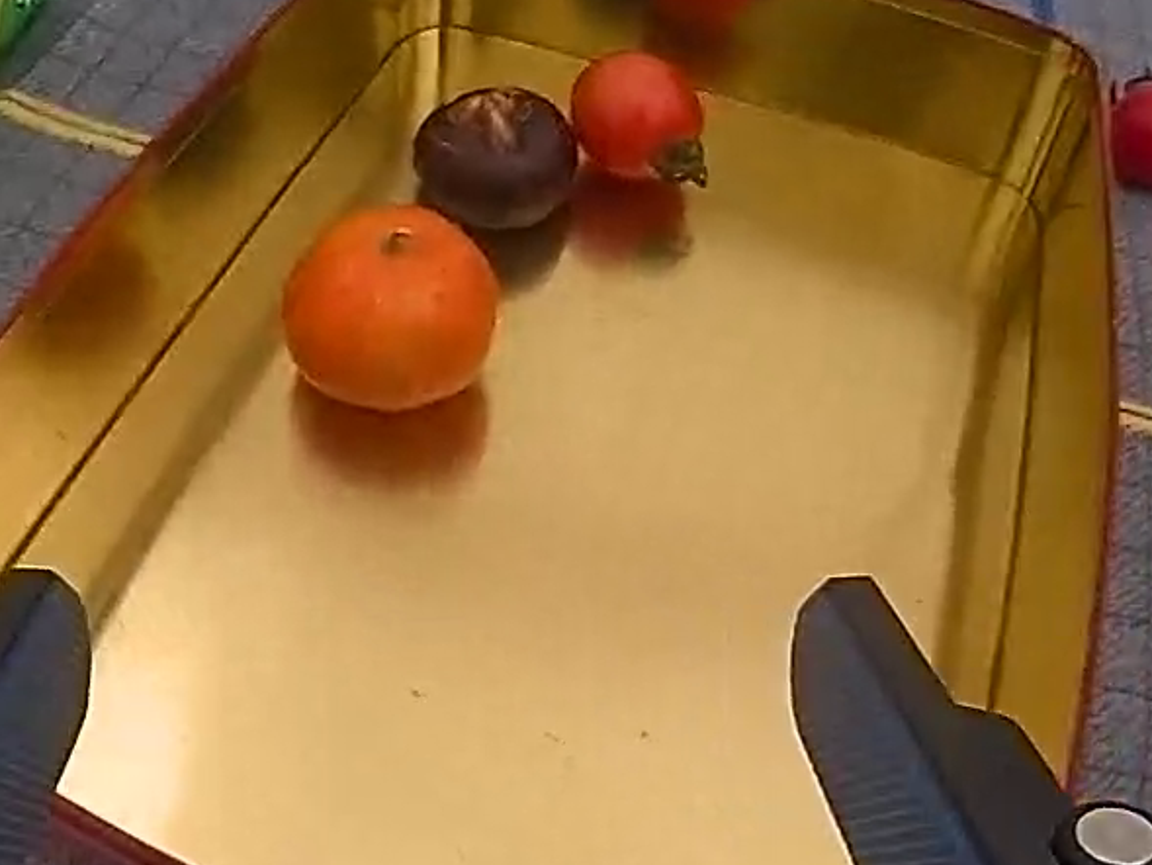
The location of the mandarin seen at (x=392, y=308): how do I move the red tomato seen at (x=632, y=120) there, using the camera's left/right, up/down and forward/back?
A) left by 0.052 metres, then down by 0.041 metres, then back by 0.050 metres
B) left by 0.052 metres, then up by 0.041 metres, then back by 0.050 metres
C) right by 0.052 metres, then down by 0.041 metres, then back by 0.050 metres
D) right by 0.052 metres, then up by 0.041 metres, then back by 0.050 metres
A) left by 0.052 metres, then down by 0.041 metres, then back by 0.050 metres

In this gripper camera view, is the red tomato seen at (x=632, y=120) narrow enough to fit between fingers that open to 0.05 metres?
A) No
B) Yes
B) Yes

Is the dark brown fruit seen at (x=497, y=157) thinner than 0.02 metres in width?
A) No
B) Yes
A) No

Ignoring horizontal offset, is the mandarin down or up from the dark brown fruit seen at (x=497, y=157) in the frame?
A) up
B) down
B) down

